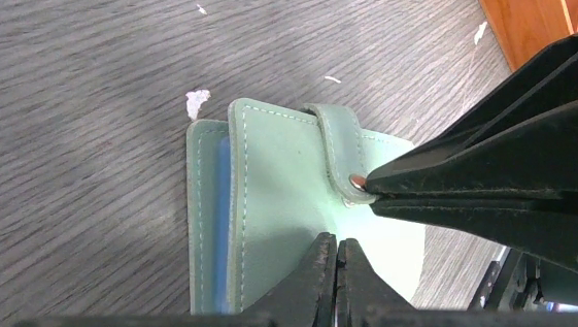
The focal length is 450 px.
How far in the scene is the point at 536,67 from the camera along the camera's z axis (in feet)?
0.422

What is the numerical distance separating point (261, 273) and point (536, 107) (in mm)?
89

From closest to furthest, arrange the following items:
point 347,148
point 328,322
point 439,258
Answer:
1. point 328,322
2. point 347,148
3. point 439,258

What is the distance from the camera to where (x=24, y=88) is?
4.08 inches

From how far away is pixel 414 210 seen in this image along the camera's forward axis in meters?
0.132

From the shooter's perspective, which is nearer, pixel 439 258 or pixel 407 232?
pixel 407 232

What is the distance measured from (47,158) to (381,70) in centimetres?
14.4

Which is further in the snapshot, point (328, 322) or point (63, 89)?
point (63, 89)

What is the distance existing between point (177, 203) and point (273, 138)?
0.109 ft

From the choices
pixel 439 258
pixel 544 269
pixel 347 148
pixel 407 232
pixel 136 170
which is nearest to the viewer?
pixel 136 170

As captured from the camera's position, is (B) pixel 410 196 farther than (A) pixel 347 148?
No

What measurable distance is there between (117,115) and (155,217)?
0.091 ft

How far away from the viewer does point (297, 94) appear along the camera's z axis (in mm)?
164

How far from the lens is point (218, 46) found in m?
0.140

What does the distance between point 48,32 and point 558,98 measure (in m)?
0.126

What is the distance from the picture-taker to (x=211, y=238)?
13.3cm

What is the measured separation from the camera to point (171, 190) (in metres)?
0.127

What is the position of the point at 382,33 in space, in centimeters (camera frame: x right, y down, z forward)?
(4.4, -6.0, 20.6)

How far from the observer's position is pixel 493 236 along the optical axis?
0.360 ft

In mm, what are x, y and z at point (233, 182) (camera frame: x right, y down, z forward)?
(-15, 5, 125)

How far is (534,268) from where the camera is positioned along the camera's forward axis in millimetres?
330

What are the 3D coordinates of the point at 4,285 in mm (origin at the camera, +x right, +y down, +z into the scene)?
(-59, 26, 99)

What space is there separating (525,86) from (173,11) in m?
0.105
